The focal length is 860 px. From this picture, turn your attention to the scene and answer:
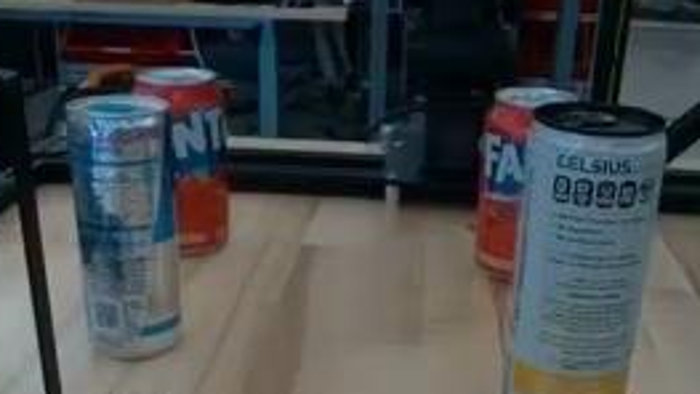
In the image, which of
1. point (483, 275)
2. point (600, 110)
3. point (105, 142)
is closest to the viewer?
point (600, 110)

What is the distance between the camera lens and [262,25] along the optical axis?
2.870 meters

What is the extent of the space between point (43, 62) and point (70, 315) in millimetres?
3322

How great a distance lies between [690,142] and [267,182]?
364 millimetres

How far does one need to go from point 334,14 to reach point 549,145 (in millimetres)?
2420

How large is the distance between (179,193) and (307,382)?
8.00 inches

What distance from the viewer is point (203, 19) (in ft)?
8.774

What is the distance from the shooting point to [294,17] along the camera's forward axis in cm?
269.8

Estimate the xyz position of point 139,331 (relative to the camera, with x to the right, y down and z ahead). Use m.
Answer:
(-0.116, 0.075, 0.477)

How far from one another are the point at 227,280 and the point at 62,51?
3172 mm

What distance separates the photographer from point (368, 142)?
91.2 centimetres

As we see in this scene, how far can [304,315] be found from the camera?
1.759ft

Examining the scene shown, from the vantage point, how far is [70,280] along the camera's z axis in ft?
1.908

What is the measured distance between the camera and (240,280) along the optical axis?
58.5 cm

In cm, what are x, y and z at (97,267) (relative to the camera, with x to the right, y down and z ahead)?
(-13.5, 3.9, 46.9)

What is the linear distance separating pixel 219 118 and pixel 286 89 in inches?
104.27

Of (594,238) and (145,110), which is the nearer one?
(594,238)

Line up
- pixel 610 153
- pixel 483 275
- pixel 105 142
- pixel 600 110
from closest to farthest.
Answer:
pixel 610 153
pixel 600 110
pixel 105 142
pixel 483 275

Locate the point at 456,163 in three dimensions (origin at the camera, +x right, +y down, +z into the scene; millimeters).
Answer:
(91, -27, 736)

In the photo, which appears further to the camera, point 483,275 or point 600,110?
point 483,275

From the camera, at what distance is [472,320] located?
1.740ft

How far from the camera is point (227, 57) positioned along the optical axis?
3120 mm
